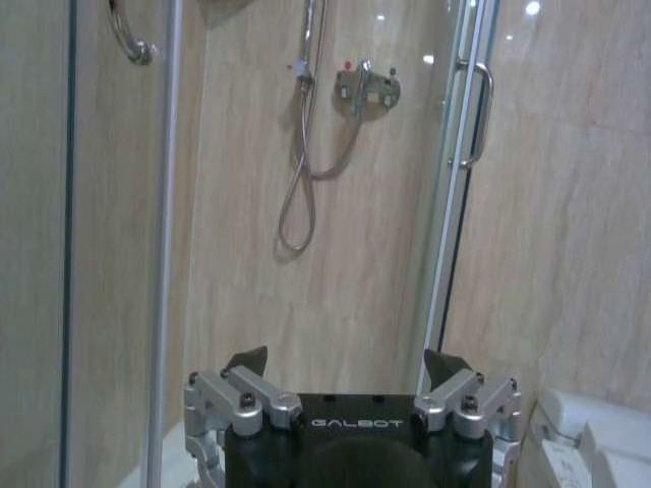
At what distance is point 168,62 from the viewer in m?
0.39

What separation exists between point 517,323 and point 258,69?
1.08 meters

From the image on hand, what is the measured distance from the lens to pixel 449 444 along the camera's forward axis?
0.428 feet

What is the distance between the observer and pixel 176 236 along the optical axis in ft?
3.65

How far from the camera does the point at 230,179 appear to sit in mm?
1185

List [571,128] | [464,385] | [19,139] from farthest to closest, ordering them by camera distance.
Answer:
[571,128] → [19,139] → [464,385]

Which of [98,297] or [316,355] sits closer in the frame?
[98,297]

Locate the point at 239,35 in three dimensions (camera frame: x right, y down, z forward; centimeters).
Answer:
(-31.3, -55.6, 114.9)

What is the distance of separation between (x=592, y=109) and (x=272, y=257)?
1087 millimetres

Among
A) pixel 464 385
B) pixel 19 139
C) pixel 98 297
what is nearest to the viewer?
pixel 464 385

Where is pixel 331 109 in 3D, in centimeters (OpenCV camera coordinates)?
(0.5, -35.3, 112.2)

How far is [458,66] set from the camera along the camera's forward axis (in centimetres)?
68.0

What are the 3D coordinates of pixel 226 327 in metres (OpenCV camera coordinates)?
(-0.380, 0.220, 1.220)

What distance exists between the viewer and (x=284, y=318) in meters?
1.19

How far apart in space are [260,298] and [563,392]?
99.8cm

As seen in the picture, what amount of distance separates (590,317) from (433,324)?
2.285 ft

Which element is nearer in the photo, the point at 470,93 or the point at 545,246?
the point at 470,93

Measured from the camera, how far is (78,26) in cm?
36.9

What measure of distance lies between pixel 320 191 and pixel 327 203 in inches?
1.49

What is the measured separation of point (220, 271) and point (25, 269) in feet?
1.88

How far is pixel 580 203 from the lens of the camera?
3.402 ft

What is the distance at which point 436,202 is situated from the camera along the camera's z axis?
2.329 ft
